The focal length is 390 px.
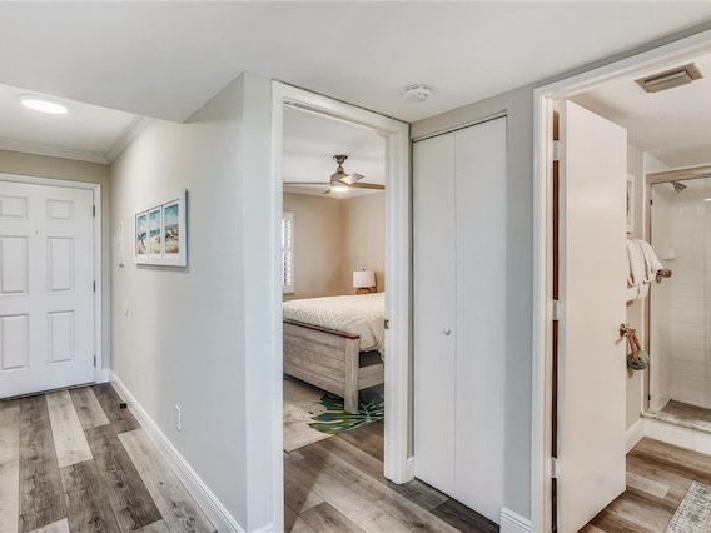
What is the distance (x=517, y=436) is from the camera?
1854 mm

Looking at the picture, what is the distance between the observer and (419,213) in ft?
7.65

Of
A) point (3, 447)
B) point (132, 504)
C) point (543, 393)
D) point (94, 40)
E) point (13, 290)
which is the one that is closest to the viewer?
point (94, 40)

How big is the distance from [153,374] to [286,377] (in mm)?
1813

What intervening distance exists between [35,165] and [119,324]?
1679mm

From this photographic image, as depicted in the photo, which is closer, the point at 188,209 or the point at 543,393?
the point at 543,393

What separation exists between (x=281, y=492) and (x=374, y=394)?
215 cm

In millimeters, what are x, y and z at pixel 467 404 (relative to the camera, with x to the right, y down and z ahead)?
(596, 736, 2099)

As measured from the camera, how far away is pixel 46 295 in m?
3.81

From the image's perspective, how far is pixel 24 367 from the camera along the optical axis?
373 centimetres

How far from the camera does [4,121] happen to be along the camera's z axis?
2.99m

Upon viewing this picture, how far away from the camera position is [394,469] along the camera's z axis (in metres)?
2.36

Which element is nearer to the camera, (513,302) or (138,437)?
(513,302)

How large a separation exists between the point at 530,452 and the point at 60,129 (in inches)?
156

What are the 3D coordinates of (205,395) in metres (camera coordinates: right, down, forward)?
(-0.79, 0.69, 2.10)

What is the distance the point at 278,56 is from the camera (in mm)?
1568

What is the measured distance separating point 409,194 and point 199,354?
4.91ft

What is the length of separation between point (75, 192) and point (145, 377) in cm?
220

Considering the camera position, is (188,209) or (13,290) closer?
(188,209)

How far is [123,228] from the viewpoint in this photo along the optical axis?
3.57 metres

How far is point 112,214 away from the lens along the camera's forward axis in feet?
13.2

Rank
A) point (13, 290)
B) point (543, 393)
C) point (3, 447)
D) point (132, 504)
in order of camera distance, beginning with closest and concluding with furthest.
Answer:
1. point (543, 393)
2. point (132, 504)
3. point (3, 447)
4. point (13, 290)

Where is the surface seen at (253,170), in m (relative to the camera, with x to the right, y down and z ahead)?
(-0.45, -0.42, 1.73)
